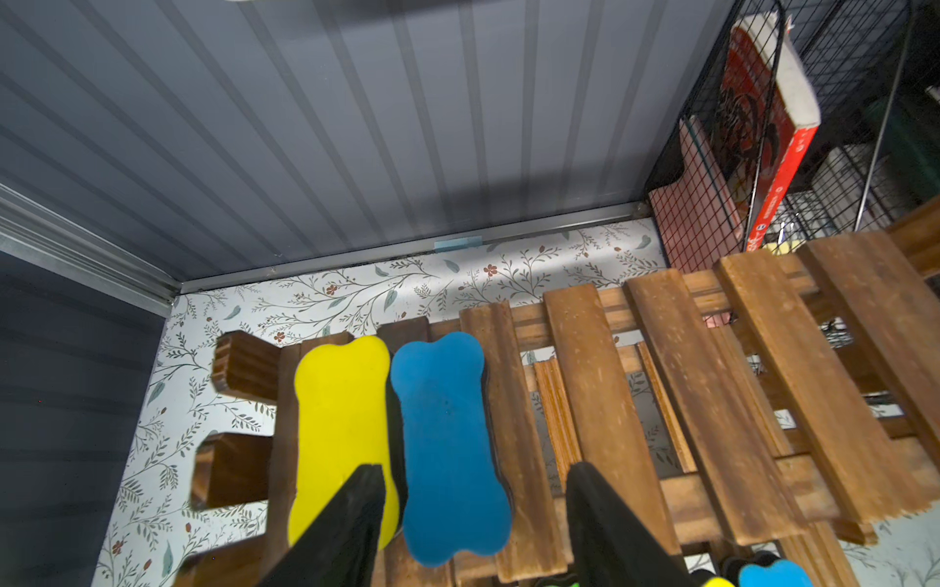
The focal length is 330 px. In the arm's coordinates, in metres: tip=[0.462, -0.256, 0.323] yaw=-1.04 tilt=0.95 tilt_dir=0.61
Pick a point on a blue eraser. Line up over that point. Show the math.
Blue eraser: at (448, 448)
Going straight down, the gripper lands at: (476, 478)
Gap right in the picture ≈ -0.010 m
Gap up in the picture ≈ 0.008 m
Picture right, in the arm's axes = (cos(yaw), sin(yaw)) = (cos(-1.04), sin(-1.04)) = (0.506, -0.862)
Picture up, in the arm's axes = (-sin(yaw), cos(yaw)) = (0.862, 0.506)
Move = gap right × picture right + gap up × picture up = -0.010 × (0.506, -0.862) + 0.008 × (0.862, 0.506) = (0.002, 0.013) m
Goal = tip + move = (0.462, -0.256) + (0.002, 0.013) = (0.464, -0.243) m
Length of the move = √(0.002² + 0.013²) = 0.013 m
Lined up to begin with (within 0.02 m)? 0.013 < 0.02, so yes
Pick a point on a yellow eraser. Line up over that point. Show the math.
Yellow eraser: at (337, 432)
Going straight down, the gripper lands at: (476, 478)
Gap right in the picture ≈ -0.052 m
Gap up in the picture ≈ 0.014 m
Picture right, in the arm's axes = (cos(yaw), sin(yaw)) = (cos(-1.04), sin(-1.04)) = (0.506, -0.862)
Picture up, in the arm's axes = (-sin(yaw), cos(yaw)) = (0.862, 0.506)
Move = gap right × picture right + gap up × picture up = -0.052 × (0.506, -0.862) + 0.014 × (0.862, 0.506) = (-0.014, 0.052) m
Goal = tip + move = (0.462, -0.256) + (-0.014, 0.052) = (0.448, -0.204) m
Length of the move = √((-0.014)² + 0.052²) = 0.054 m
Lined up to begin with (within 0.02 m)? 0.054 ≥ 0.02, so no
